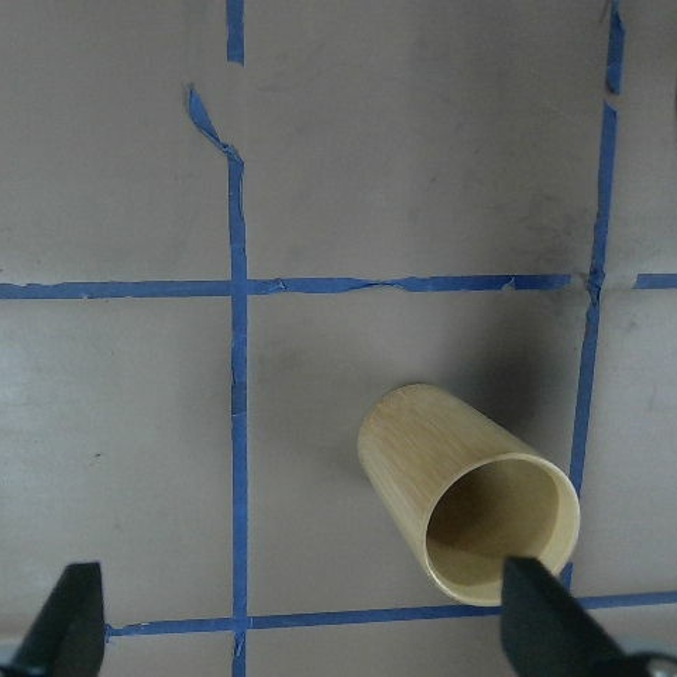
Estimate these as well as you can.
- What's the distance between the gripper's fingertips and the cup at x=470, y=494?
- 29.4 centimetres.
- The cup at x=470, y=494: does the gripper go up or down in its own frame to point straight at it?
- Down.
